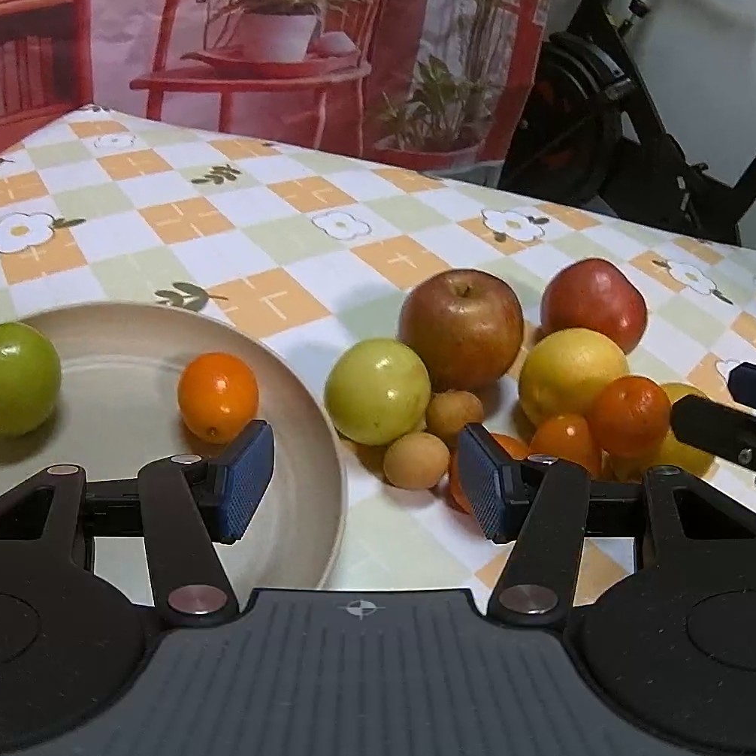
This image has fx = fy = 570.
where is the red apple at (594, 305) relative to the brown-red apple at (462, 318) in camera left/right, up/down, forward/back terms? -> Right 8.4 cm / up 0.6 cm / forward 3.7 cm
Going by the photo, to move the yellow-green apple at (378, 391) to where the red apple at (594, 305) is, would you go right or left? -> Right
Judging by the image, which way, down or up, should the exercise bike at (664, 176) go to reach the lemon at (573, 376)? -> Down
Relative position in the image: is the exercise bike at (664, 176) right or left of the yellow-green apple at (378, 391)? -> Right
in the image, relative to the brown-red apple at (462, 318), is the small orange at (218, 397) left or right? -> Left
So in this shot, is the yellow-green apple at (378, 391) right or left of the lemon at (573, 376)? -> Left
Using the green fruit at (11, 378) as the anchor, say whether the lemon at (573, 376) is right or left of it in the image. -> Right
